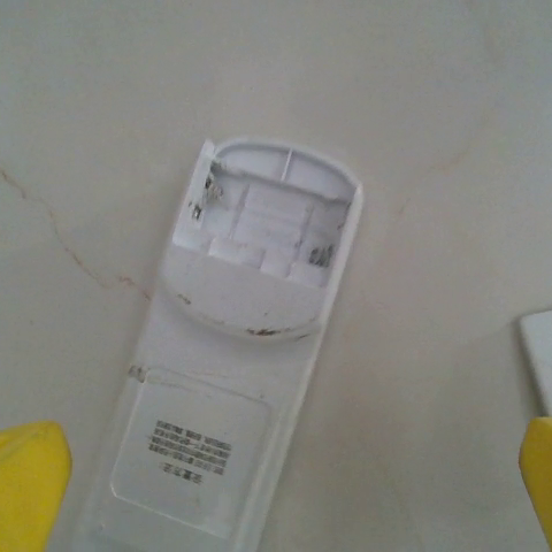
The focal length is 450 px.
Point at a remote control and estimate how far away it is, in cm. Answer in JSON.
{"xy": [246, 357], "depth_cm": 13.5}
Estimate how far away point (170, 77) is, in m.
0.17
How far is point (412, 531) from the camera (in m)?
0.14
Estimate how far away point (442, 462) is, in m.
0.14
